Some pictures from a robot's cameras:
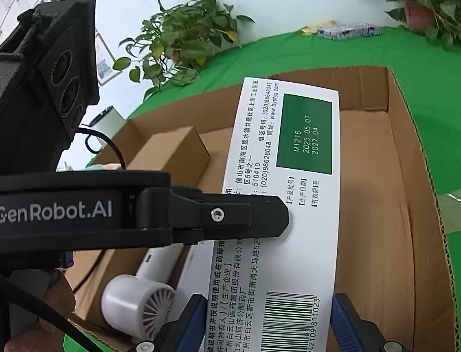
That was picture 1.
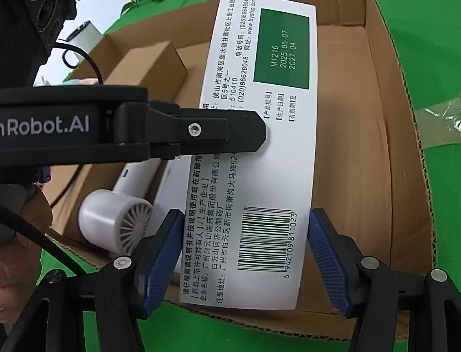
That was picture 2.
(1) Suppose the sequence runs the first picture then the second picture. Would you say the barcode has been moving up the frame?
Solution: yes
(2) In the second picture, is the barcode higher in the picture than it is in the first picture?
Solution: yes
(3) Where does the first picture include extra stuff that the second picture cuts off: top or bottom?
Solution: top
